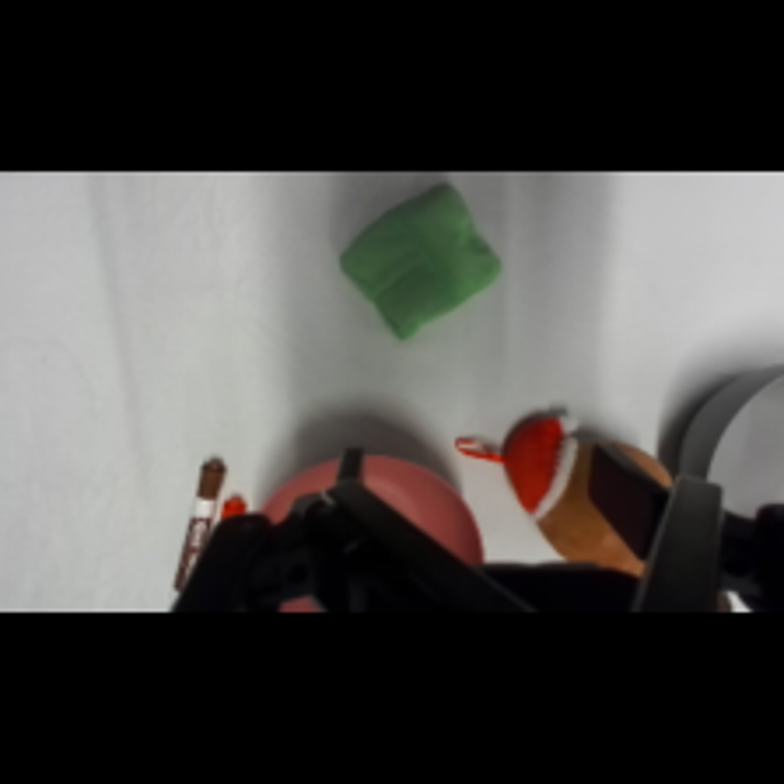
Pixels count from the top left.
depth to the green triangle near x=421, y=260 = 28.5 cm.
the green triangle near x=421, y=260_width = 9.6 cm.
